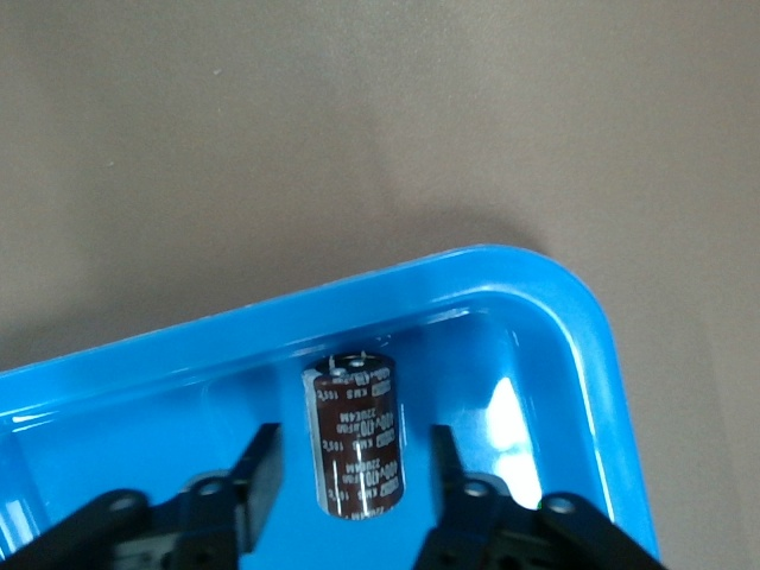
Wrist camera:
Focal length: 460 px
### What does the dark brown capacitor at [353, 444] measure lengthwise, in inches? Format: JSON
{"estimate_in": 2.0}

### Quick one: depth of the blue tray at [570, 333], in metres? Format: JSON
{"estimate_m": 0.126}

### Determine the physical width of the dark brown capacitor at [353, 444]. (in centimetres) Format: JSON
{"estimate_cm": 2.7}

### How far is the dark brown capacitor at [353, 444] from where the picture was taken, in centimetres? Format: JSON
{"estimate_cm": 13.7}

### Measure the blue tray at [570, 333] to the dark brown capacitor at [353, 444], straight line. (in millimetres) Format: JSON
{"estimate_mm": 70}

